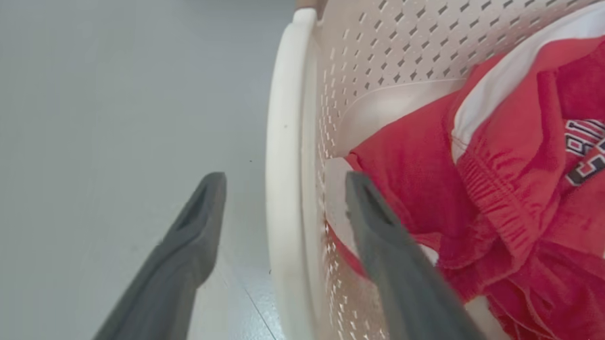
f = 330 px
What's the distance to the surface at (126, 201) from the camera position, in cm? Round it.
27 cm
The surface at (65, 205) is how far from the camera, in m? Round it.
0.28 m
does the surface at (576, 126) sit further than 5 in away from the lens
Yep
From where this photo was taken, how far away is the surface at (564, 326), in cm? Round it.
18 cm
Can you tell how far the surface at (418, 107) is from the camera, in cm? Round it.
24 cm
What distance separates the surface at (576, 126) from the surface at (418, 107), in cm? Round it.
9 cm
